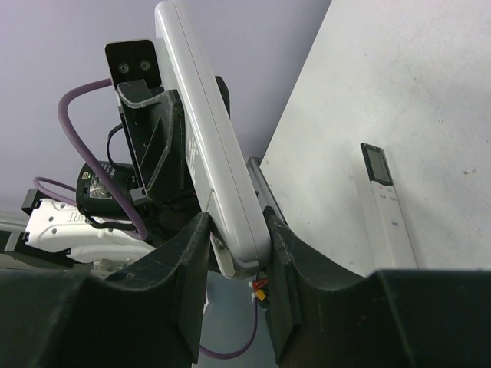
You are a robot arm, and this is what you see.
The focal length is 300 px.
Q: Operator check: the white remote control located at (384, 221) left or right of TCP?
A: Going by the photo, right.
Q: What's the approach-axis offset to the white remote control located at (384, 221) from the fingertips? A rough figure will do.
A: About 7 cm.
